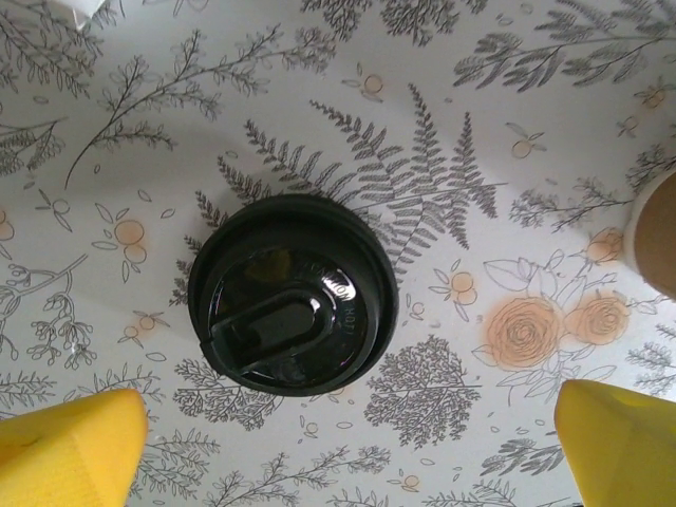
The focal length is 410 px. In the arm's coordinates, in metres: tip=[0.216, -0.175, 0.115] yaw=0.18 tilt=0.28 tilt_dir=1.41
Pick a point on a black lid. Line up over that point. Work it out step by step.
Black lid: pixel (292, 287)
Spot straight below the gripper: (331, 310)
Error right in the picture ≈ -0.014 m
Error up in the picture ≈ 0.010 m
Picture right, in the arm's axes = (cos(yaw), sin(yaw)) = (cos(0.18), sin(0.18)) = (0.984, 0.179)
Picture up, in the arm's axes = (-sin(yaw), cos(yaw)) = (-0.179, 0.984)
Move = error right × picture right + error up × picture up = -0.014 × (0.984, 0.179) + 0.010 × (-0.179, 0.984) = (-0.016, 0.007) m
New position = tip + move = (0.216, -0.175) + (-0.016, 0.007) = (0.200, -0.168) m
Distance to move = √((-0.016)² + 0.007²) = 0.017 m
Lined up before moving (within 0.02 m)? 0.017 < 0.02, so yes
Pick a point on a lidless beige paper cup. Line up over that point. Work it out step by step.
Lidless beige paper cup: pixel (651, 229)
Spot straight below the gripper: (331, 310)
Error right in the picture ≈ 0.144 m
Error up in the picture ≈ 0.026 m
Picture right, in the arm's axes = (cos(yaw), sin(yaw)) = (cos(0.18), sin(0.18)) = (0.984, 0.179)
Picture up, in the arm's axes = (-sin(yaw), cos(yaw)) = (-0.179, 0.984)
Move = error right × picture right + error up × picture up = 0.144 × (0.984, 0.179) + 0.026 × (-0.179, 0.984) = (0.137, 0.051) m
New position = tip + move = (0.216, -0.175) + (0.137, 0.051) = (0.353, -0.124) m
Distance to move = √(0.137² + 0.051²) = 0.146 m
Lined up before moving (within 0.02 m)? 0.146 ≥ 0.02, so no
